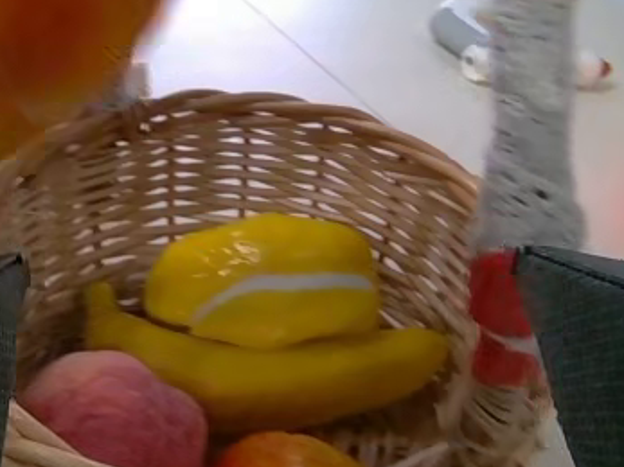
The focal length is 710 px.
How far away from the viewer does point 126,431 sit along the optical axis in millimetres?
195

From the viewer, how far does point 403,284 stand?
0.300 meters

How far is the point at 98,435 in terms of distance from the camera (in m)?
0.189

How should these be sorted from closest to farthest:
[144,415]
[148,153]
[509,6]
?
1. [509,6]
2. [144,415]
3. [148,153]

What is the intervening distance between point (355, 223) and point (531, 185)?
0.179 m

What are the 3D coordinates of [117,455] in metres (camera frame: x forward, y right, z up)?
(0.191, -0.054, -0.062)

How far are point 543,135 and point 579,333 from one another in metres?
0.048

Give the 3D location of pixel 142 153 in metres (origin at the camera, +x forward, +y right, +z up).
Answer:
(0.279, -0.068, 0.032)

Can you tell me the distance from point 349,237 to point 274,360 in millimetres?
57

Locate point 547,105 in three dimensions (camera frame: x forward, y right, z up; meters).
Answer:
(0.128, 0.040, 0.022)

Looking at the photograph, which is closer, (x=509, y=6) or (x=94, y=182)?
(x=509, y=6)

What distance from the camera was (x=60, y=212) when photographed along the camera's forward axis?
0.852 ft

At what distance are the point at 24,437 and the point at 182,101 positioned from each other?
0.159m

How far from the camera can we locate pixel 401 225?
0.296 metres

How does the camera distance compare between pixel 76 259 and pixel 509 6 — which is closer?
pixel 509 6

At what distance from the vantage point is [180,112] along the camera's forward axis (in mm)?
276

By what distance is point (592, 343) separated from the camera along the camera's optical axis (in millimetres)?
89

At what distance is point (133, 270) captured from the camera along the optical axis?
299mm

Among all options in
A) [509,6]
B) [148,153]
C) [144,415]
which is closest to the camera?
[509,6]

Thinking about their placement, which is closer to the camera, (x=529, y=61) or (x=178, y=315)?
(x=529, y=61)

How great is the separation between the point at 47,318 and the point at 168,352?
0.177ft

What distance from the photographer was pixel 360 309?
10.61 inches
